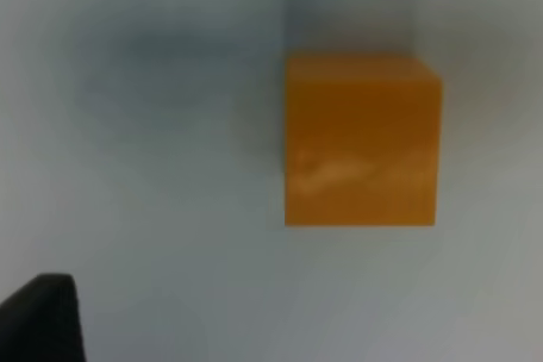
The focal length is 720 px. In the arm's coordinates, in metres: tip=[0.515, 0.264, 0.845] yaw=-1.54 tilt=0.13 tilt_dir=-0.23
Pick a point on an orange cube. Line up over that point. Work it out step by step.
Orange cube: at (362, 139)
Spot straight below the gripper: (313, 171)
Error right in the image ≈ 0.012 m
Error up in the image ≈ 0.009 m
Image right, in the arm's axes = (cos(yaw), sin(yaw)) = (cos(-1.54), sin(-1.54)) = (0.031, -1.000)
Image up, in the arm's axes = (-sin(yaw), cos(yaw)) = (1.000, 0.031)
Move = error right × image right + error up × image up = 0.012 × (0.031, -1.000) + 0.009 × (1.000, 0.031) = (0.009, -0.012) m
Target = tip + move = (0.515, 0.264) + (0.009, -0.012) = (0.524, 0.252) m
Distance to move = √(0.009² + (-0.012)²) = 0.015 m
Already lined up (within 0.02 m)? 0.015 < 0.02, so yes
